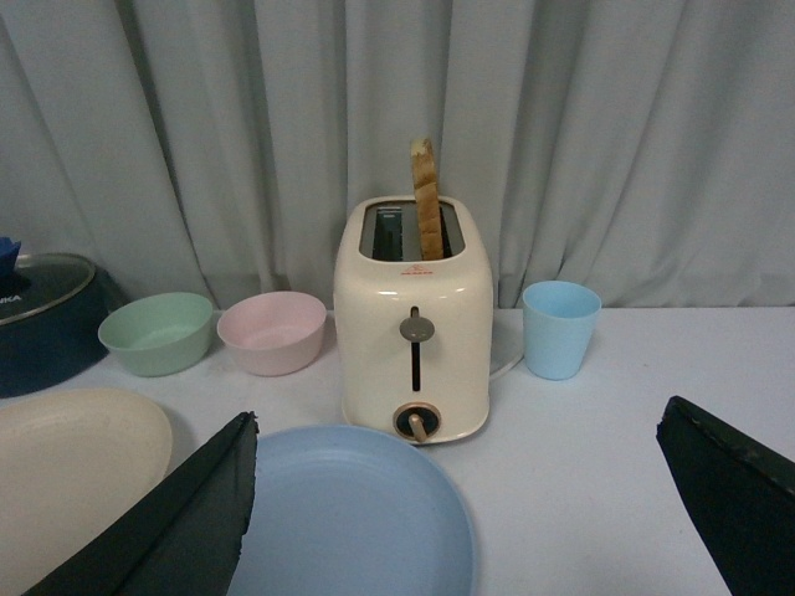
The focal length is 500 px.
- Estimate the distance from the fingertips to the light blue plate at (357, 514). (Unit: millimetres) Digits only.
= 311
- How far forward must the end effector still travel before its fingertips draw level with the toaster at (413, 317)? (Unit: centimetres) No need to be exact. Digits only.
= 23
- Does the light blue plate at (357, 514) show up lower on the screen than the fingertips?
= yes
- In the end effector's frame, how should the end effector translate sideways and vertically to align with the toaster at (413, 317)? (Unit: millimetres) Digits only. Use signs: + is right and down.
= [2, 117]
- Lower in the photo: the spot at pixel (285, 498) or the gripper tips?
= the spot at pixel (285, 498)
